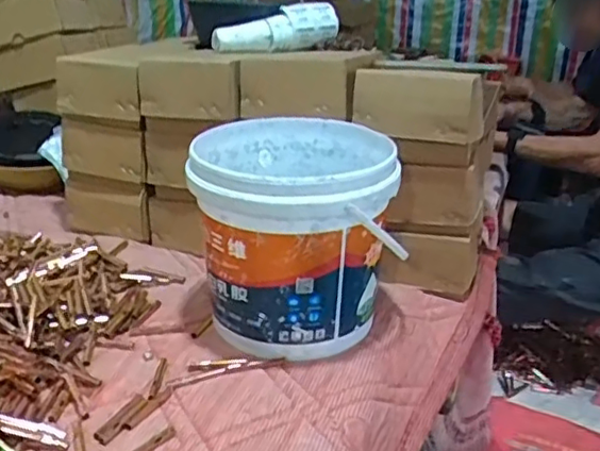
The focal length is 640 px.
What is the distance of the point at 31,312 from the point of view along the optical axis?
2.134 feet

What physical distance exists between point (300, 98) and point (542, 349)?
107.1 cm

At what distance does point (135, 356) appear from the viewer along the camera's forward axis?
641mm

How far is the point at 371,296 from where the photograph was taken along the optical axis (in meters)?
0.659

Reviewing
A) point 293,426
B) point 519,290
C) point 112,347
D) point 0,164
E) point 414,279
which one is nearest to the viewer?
point 293,426

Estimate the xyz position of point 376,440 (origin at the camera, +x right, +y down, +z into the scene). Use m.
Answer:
(0.068, 0.193, 0.577)

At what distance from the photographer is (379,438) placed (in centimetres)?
58.6

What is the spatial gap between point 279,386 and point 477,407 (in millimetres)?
594

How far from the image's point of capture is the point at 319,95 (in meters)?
0.724

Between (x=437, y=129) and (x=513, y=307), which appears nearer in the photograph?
(x=437, y=129)

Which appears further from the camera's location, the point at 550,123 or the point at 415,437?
the point at 550,123

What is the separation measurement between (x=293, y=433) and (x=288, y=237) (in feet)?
0.549

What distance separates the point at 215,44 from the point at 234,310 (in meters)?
0.391

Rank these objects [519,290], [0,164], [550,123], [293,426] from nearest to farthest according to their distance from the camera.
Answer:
[293,426] → [0,164] → [519,290] → [550,123]

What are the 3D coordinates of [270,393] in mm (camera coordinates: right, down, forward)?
(-27, 155, 594)

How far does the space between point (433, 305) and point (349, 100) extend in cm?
26.4

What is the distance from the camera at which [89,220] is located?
0.894m

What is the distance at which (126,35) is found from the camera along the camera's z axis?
121.1cm

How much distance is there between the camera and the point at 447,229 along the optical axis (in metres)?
0.762

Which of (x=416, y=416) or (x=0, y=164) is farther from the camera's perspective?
(x=0, y=164)

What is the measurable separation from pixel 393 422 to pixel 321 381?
0.090 meters

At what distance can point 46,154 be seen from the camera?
999 millimetres

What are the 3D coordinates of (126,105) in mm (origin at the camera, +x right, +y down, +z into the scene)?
(-219, -151, 809)
